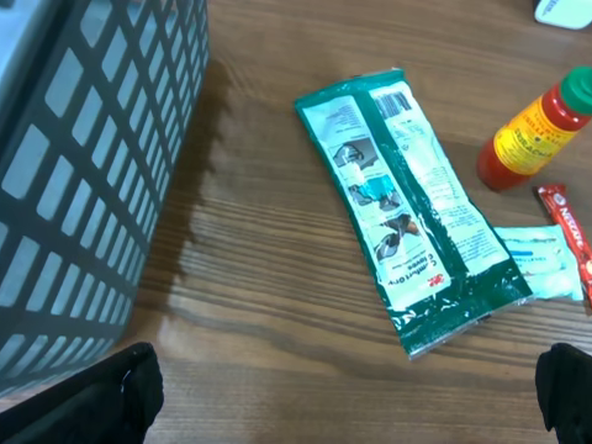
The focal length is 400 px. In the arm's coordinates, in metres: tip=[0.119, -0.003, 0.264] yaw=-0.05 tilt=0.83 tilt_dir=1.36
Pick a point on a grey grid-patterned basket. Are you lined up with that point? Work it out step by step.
Grey grid-patterned basket: pixel (100, 69)
Going straight down, the gripper lands at: (298, 370)
Gap right in the image ≈ -0.115 m
Gap up in the image ≈ 0.135 m
Image right, in the arm's axes = (cos(yaw), sin(yaw)) = (cos(-0.05), sin(-0.05)) = (0.999, -0.050)
Image up, in the arm's axes = (-sin(yaw), cos(yaw)) = (0.050, 0.999)
Move = gap right · image right + gap up · image up = -0.115 · (0.999, -0.050) + 0.135 · (0.050, 0.999) = (-0.108, 0.141) m
Target = tip + move = (0.119, -0.003) + (-0.108, 0.141) = (0.011, 0.138) m
Length of the move = √((-0.108)² + 0.141²) = 0.178 m
Lined up (within 0.02 m)? 0.178 ≥ 0.02, so no
